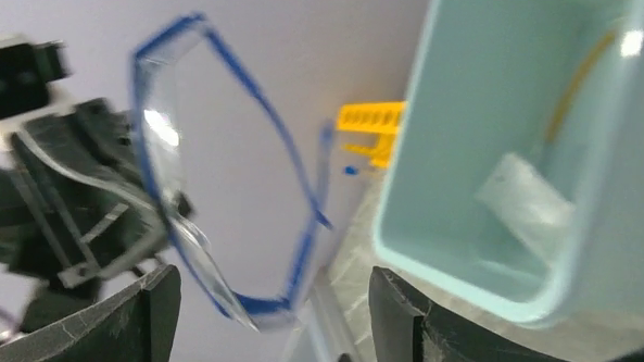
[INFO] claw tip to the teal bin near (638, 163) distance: 0.22 meters
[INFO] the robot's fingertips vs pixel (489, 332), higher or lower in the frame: higher
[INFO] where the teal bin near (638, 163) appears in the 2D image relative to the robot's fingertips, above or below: above
